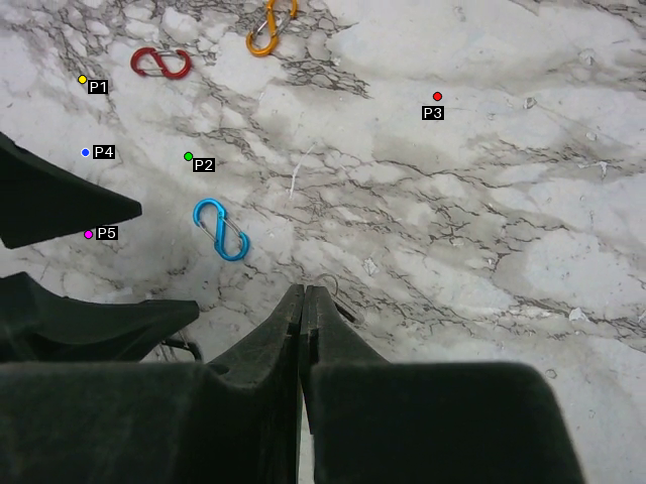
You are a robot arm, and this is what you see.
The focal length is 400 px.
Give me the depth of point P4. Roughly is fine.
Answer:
31 cm
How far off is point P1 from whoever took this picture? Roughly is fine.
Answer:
32 cm
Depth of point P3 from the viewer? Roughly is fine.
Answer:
26 cm
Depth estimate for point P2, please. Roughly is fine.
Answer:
29 cm
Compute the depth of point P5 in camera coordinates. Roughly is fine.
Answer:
30 cm
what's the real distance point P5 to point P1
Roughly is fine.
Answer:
13 cm
